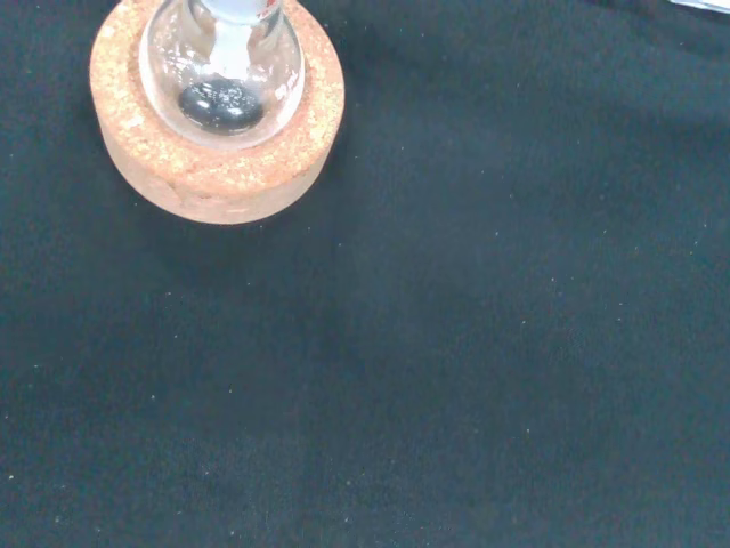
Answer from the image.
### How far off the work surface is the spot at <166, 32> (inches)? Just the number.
1.7

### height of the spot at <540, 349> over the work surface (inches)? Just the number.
0.0

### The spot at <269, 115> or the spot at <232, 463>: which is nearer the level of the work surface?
spot at <232, 463>

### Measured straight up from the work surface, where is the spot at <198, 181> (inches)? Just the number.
1.0

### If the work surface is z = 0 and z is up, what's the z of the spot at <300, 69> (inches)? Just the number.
1.3

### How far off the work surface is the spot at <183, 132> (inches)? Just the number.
1.1

